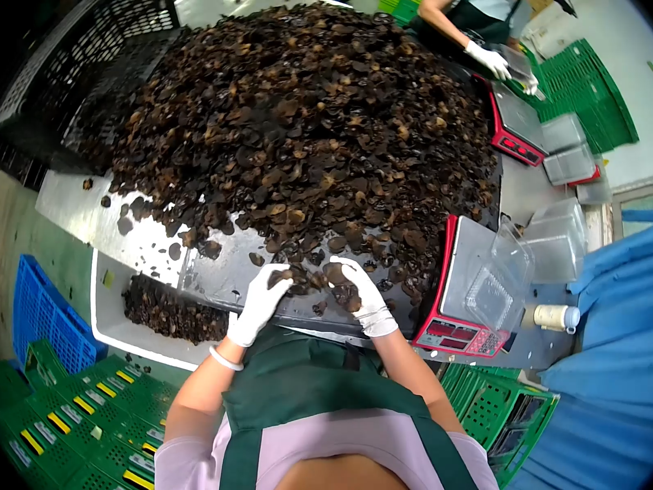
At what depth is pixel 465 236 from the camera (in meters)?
0.488

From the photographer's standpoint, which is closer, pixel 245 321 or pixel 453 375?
pixel 245 321

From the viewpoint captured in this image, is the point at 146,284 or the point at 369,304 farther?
the point at 146,284

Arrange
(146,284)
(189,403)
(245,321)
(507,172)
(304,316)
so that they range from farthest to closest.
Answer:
(146,284) > (507,172) > (304,316) > (245,321) > (189,403)

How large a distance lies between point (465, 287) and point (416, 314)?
0.467 feet

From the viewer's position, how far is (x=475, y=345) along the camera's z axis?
1.718 feet

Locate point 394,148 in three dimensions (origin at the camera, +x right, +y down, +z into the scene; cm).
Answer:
(14.3, -20.5, 49.5)

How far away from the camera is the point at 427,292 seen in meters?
0.556

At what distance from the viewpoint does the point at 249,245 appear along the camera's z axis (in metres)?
0.512

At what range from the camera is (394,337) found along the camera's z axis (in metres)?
0.419

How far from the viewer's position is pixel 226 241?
1.656ft

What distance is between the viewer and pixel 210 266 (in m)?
0.488

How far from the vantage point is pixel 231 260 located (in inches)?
19.65

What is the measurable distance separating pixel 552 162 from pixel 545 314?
67.6cm

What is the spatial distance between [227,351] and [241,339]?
0.112ft

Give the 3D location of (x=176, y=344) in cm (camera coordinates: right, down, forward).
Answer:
(-57.3, 36.9, 77.7)

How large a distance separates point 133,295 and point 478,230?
1.240m

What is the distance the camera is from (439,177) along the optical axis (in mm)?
561

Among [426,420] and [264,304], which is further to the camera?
[264,304]

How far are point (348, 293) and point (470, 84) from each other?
0.933 meters

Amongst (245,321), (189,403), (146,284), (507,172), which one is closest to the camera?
(189,403)

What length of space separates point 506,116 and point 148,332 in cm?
153.7

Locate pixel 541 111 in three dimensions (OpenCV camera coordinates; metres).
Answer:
(1.293, -0.829, 0.941)
